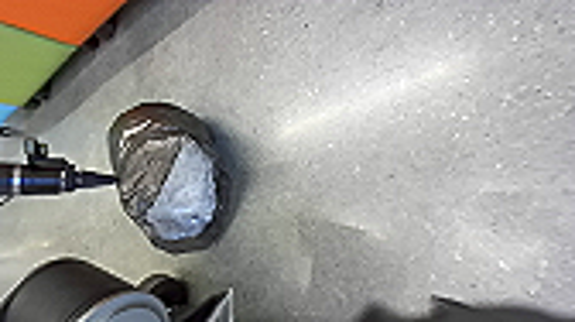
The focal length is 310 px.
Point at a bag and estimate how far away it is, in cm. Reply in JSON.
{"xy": [145, 172], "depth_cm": 61.2}
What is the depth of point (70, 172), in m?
0.596
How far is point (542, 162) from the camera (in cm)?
43.5
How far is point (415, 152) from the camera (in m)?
0.533
